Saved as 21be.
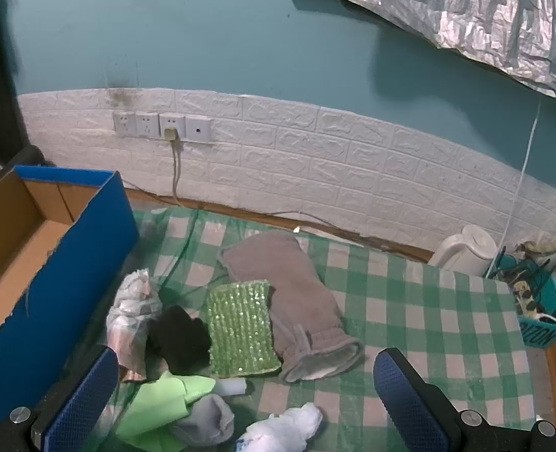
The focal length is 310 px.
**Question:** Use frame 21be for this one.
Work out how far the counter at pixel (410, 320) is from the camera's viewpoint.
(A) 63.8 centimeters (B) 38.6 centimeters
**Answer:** (B)

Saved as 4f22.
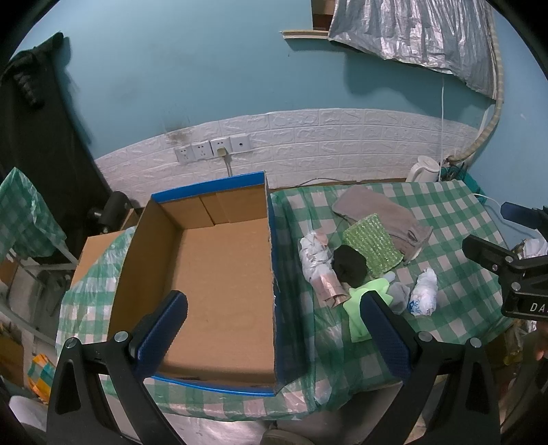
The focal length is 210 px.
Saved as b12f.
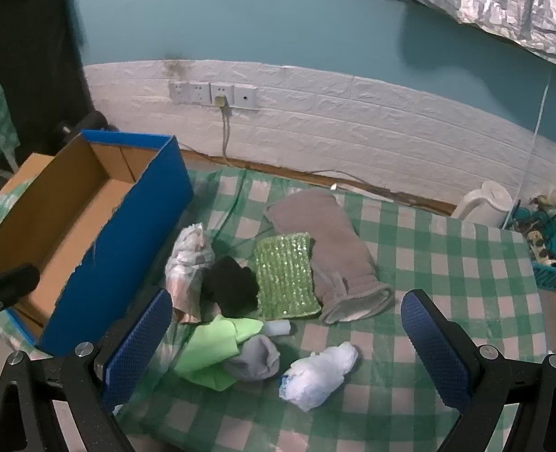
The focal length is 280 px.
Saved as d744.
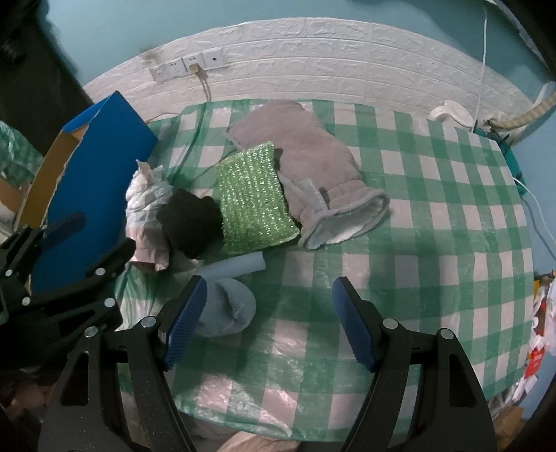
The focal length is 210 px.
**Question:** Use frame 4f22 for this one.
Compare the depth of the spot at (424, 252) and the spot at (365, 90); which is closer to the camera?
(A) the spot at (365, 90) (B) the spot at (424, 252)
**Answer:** (B)

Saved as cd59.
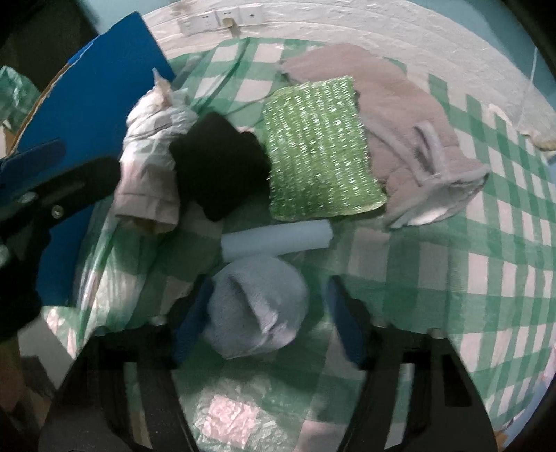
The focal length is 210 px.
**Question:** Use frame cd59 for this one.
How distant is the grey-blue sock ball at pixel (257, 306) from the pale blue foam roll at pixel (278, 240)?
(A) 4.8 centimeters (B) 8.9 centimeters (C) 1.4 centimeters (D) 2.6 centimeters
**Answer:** (A)

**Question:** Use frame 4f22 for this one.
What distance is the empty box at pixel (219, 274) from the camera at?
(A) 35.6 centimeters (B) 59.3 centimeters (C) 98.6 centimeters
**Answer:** (A)

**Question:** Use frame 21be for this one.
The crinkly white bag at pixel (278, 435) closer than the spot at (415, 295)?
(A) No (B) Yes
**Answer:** (B)

